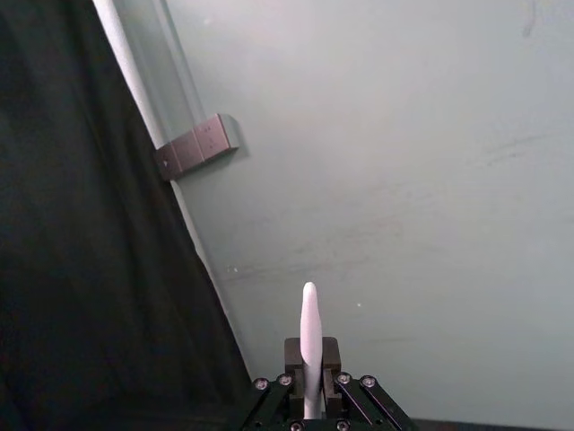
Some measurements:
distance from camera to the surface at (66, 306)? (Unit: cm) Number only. 84.1
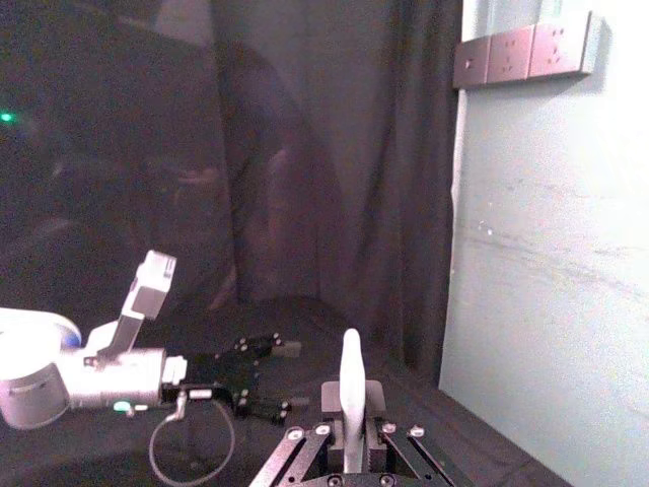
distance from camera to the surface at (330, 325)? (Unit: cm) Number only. 81.9
